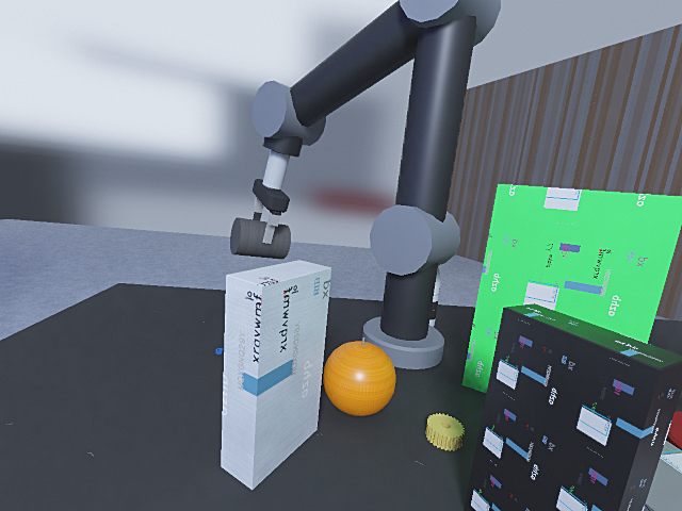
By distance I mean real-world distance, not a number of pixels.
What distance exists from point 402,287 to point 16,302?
101.14 inches

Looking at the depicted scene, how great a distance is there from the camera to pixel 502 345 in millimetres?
243

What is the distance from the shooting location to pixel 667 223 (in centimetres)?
34.0

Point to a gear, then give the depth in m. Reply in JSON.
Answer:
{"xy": [444, 431], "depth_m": 0.347}

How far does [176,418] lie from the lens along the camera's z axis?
35.0 centimetres

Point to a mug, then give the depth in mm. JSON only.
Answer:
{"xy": [253, 240], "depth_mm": 696}

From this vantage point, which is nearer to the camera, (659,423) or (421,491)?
(659,423)

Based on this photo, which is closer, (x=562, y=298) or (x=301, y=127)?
(x=562, y=298)

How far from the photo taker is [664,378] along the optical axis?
170 mm

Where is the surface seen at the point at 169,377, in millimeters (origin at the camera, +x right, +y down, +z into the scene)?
(-213, 152, 420)

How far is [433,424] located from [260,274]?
0.24 m

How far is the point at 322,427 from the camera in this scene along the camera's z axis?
358 millimetres

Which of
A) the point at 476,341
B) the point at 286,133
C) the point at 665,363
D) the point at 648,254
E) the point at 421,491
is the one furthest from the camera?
the point at 286,133

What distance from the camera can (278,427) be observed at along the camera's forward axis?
11.53 inches

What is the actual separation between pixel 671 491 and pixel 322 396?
0.31 meters

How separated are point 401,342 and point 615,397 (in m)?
0.33

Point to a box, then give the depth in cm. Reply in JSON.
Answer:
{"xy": [272, 364], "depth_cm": 26.9}

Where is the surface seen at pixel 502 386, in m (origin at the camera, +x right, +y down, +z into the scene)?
(0.116, 0.095, 0.243)

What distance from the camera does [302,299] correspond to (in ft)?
0.94

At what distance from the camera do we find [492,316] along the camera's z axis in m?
0.43
